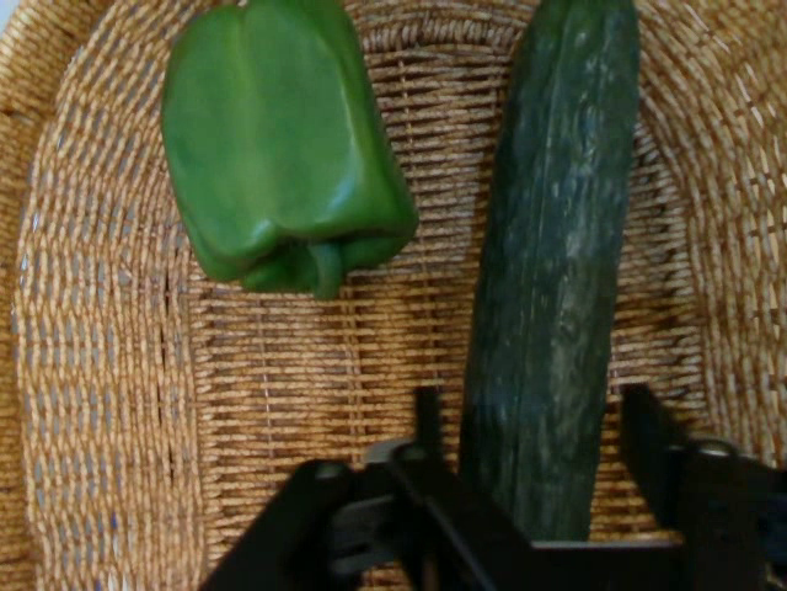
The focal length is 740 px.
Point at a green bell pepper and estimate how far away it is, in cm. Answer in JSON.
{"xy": [277, 148], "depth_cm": 20.1}
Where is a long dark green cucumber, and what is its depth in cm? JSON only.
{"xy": [553, 246], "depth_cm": 19.7}
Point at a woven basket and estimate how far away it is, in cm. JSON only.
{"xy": [123, 368], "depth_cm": 26.1}
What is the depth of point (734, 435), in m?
0.23
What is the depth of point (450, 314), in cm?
25.4
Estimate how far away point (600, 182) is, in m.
0.20
